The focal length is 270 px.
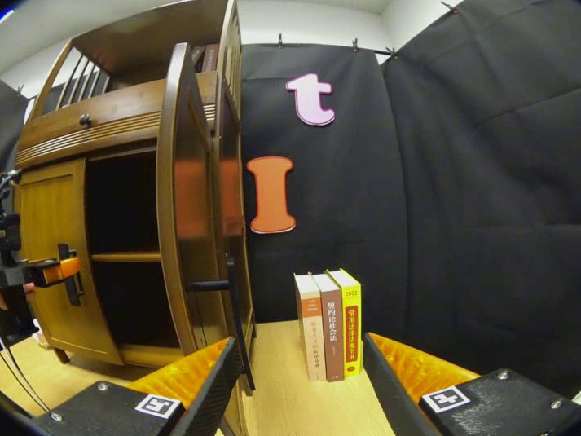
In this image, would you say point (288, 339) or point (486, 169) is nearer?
point (486, 169)

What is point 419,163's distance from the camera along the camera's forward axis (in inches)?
37.77

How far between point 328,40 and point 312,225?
118.1 centimetres

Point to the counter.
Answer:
(301, 416)

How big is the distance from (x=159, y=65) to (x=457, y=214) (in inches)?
51.16

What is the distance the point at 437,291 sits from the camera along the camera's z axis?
0.86 m

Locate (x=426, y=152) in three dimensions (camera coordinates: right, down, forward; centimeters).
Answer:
(54.4, -29.7, 91.0)

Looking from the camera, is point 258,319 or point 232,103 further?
point 258,319

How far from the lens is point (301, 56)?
3.333 feet

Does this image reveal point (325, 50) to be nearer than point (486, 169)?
No

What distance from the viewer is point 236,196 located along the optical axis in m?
0.64

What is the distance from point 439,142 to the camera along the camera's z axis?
83.2cm

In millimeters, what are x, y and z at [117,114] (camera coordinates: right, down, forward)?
(-354, -239, 405)

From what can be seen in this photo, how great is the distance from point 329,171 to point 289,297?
60.2 cm

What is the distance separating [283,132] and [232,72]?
1.475ft

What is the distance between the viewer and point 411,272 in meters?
1.01

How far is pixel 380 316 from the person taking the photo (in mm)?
1018

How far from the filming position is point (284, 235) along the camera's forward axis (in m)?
1.01
